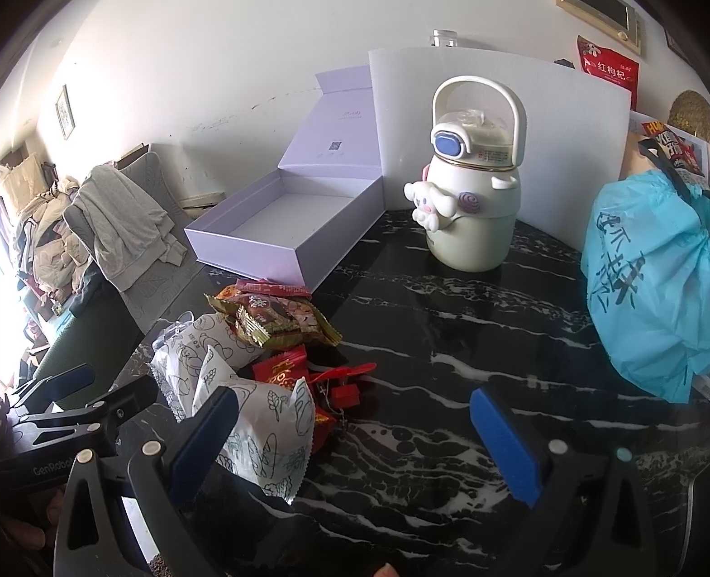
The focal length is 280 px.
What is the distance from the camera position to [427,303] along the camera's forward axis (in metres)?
0.26

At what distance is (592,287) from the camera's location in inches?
7.83

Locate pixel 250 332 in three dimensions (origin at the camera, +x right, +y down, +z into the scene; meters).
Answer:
(-0.079, 0.033, 0.199)

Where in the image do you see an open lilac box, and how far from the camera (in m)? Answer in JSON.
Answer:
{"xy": [284, 228], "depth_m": 0.397}

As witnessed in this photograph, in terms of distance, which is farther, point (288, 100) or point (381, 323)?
point (288, 100)

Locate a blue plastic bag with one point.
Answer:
(650,287)

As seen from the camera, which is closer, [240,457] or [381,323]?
[240,457]

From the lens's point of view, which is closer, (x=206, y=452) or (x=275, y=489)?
(x=206, y=452)

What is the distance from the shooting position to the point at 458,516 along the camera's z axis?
121mm

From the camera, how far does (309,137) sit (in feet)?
1.53

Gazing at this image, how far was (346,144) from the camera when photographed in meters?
0.42

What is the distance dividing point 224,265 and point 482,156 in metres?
0.32

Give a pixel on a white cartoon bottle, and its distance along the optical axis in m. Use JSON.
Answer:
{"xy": [474, 192], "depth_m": 0.211}

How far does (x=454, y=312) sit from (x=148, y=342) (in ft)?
1.14

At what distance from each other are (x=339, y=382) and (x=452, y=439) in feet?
0.30

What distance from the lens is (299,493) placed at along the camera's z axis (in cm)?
14.6

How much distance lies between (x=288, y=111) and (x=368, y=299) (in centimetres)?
64.4

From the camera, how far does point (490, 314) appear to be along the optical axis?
23.9 centimetres

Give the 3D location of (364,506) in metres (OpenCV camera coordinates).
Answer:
(0.007, 0.137, 0.137)

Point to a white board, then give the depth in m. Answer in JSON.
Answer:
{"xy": [492, 106], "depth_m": 0.270}

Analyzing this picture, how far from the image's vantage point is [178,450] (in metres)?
0.06
